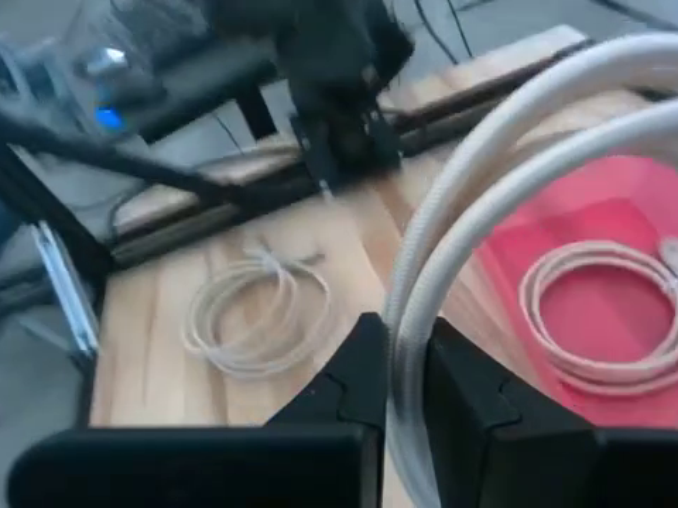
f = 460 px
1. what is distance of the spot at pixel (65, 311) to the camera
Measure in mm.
543
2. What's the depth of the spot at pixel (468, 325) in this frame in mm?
421
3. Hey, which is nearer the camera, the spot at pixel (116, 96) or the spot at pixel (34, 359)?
spot at pixel (116, 96)
